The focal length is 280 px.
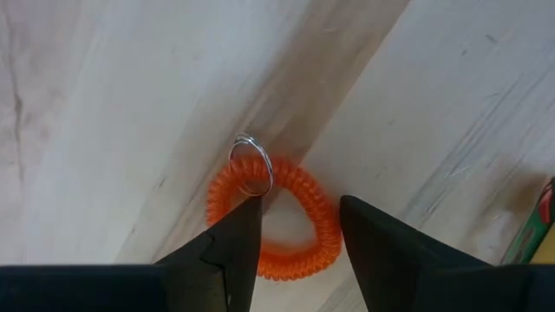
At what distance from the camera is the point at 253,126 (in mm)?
99

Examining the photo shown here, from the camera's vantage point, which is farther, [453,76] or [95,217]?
[95,217]

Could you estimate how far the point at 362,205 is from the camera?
0.311 feet

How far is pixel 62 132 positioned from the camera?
0.341 ft

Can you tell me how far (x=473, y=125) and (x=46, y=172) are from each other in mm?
159

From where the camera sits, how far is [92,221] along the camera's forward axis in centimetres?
11.4

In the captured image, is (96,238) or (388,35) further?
(96,238)

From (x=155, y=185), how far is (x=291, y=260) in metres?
0.060

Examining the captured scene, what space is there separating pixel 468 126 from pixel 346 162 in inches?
1.67

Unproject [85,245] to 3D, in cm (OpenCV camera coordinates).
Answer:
(-8.2, 3.7, 11.8)

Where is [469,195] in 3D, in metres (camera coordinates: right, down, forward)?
(0.069, 0.013, 0.100)

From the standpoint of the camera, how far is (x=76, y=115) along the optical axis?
102mm

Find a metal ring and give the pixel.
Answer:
(251, 165)

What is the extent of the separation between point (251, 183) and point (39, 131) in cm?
8.3

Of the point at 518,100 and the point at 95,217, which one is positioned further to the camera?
the point at 95,217

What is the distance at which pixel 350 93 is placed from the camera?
0.093 metres

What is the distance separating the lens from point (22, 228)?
0.117m

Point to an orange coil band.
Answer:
(295, 227)

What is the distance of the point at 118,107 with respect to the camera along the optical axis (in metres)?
0.100
